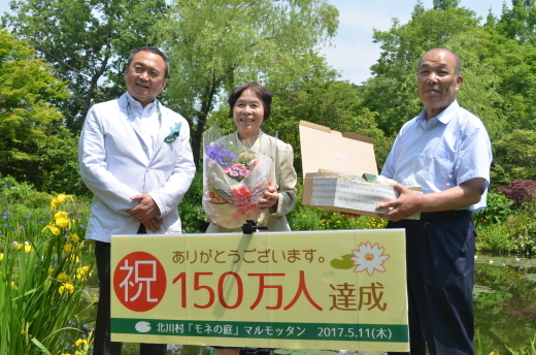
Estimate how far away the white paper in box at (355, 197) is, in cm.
189.9
